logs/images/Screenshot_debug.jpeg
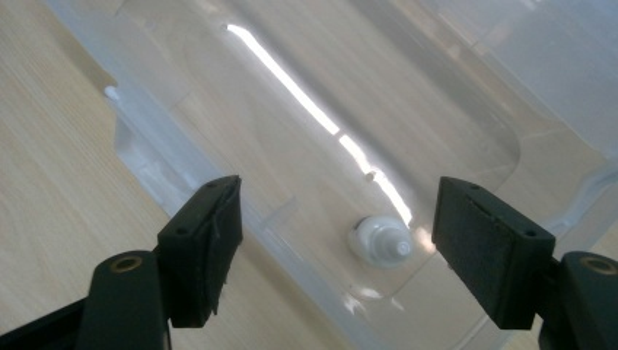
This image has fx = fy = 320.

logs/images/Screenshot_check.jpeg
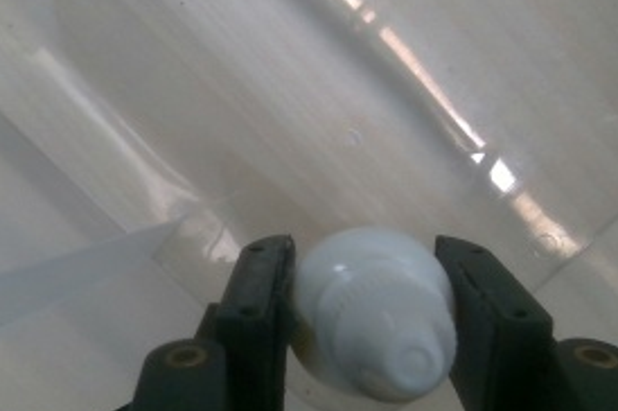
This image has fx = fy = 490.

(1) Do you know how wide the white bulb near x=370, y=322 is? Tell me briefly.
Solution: A grasp on the white bulb near x=370, y=322 requires a jaw opening of about 1.1 inches.
